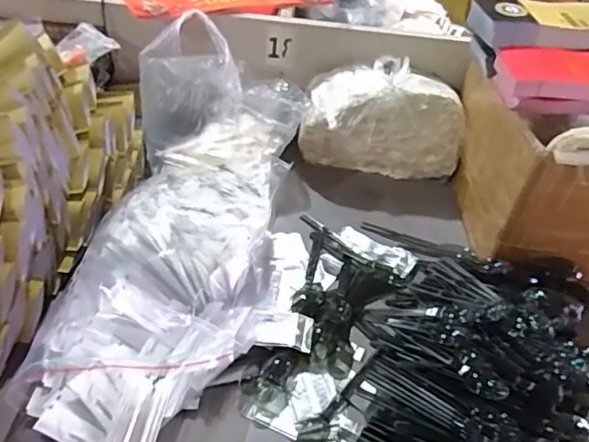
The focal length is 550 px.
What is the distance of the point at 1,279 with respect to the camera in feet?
1.96

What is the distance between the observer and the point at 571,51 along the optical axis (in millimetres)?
708

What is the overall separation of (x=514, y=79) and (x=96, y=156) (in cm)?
54.1

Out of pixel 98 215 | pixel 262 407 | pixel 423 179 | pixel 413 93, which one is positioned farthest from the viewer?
pixel 423 179

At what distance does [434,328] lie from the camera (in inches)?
25.27

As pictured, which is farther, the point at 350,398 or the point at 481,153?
the point at 481,153

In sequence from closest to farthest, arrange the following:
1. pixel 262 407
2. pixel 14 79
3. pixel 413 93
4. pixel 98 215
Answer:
pixel 262 407, pixel 14 79, pixel 98 215, pixel 413 93

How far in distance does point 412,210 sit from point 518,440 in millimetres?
437

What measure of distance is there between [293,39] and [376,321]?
477mm

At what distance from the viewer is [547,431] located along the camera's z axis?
22.64 inches

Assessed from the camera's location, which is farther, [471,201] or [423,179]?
[423,179]

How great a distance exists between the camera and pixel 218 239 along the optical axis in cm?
65.2

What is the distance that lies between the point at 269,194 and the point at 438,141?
331 mm

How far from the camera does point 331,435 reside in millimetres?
593

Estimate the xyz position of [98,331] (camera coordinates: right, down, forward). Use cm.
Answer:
(-21.8, 12.3, 61.9)

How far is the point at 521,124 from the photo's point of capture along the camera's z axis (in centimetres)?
69.2

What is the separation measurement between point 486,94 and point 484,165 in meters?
0.11

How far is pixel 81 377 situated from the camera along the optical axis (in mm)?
580

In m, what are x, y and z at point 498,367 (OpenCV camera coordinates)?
(0.214, 0.153, 0.583)

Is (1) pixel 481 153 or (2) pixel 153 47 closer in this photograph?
(2) pixel 153 47

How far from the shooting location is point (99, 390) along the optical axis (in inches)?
22.82

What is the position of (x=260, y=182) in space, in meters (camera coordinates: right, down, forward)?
(-0.044, -0.049, 0.712)

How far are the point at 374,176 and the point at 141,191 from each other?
39.8 cm
